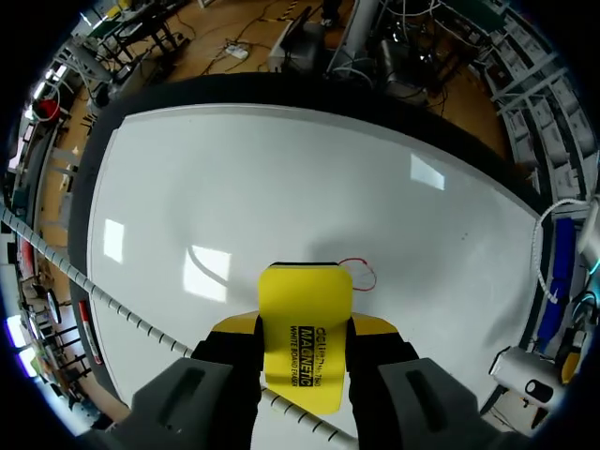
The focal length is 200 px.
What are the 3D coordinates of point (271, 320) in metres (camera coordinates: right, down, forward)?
(-0.017, 0.045, 0.090)

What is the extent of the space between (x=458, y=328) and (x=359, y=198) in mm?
222

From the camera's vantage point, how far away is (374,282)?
0.580 feet

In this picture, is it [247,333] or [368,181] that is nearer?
[247,333]

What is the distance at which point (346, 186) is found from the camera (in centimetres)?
18.0

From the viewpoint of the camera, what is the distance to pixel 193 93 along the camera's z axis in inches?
7.11

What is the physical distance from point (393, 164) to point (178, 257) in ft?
0.789

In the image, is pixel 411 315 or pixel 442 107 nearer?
pixel 411 315

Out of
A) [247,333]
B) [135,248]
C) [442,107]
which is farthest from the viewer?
[442,107]

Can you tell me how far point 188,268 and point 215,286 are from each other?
3.4 cm

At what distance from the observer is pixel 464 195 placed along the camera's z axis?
0.184 metres

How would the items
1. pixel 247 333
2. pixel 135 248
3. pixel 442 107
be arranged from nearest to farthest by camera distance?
pixel 247 333 → pixel 135 248 → pixel 442 107

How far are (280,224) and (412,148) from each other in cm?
16.5

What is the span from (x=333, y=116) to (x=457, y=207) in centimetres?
17.7

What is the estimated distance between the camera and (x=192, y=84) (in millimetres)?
181

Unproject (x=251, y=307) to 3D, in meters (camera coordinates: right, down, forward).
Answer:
(-0.050, 0.074, 0.172)

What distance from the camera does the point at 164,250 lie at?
171mm

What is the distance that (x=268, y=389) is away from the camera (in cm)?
8.5

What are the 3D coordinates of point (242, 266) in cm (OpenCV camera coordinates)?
(-5.8, 3.4, 17.3)

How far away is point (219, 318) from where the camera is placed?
17.0cm

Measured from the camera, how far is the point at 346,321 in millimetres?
90

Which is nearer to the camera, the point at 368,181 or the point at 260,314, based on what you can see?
the point at 260,314

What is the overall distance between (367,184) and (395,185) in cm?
3.1
